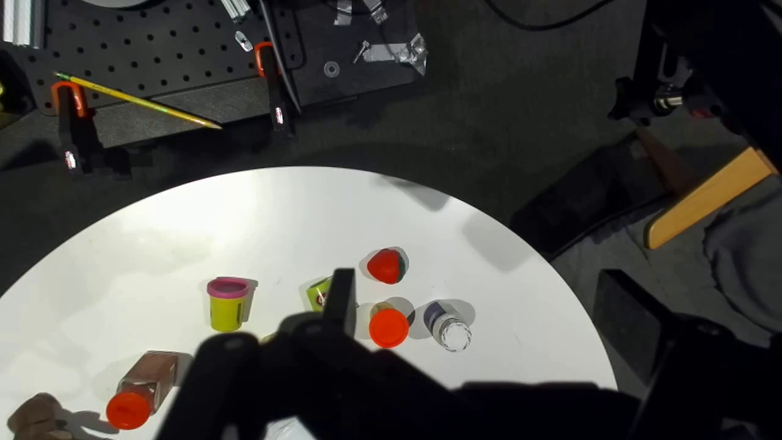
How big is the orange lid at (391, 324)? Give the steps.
True span ≈ 4.9 cm
Edge pixels: (374, 342), (402, 314)
Span in the image = √((402 − 374)² + (342 − 314)²) = 40 px
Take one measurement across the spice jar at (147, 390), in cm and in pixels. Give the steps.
True span ≈ 4.8 cm
Edge pixels: (124, 376), (163, 400)
Span in the image = √((163 − 124)² + (400 − 376)²) = 46 px
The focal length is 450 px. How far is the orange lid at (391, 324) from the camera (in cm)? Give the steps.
Depth = focal length × true span ÷ span in the image = 450 × 4.9 ÷ 40 = 55.1 cm
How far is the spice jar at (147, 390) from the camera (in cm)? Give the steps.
Depth = focal length × true span ÷ span in the image = 450 × 4.8 ÷ 46 = 47.0 cm
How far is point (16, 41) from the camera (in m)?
0.48
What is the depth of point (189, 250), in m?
0.57
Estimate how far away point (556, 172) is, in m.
1.47
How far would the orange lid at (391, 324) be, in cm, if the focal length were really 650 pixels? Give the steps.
Depth = focal length × true span ÷ span in the image = 650 × 4.9 ÷ 40 = 79.6 cm
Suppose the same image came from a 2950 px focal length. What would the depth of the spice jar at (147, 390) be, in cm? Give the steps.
Depth = focal length × true span ÷ span in the image = 2950 × 4.8 ÷ 46 = 307.8 cm
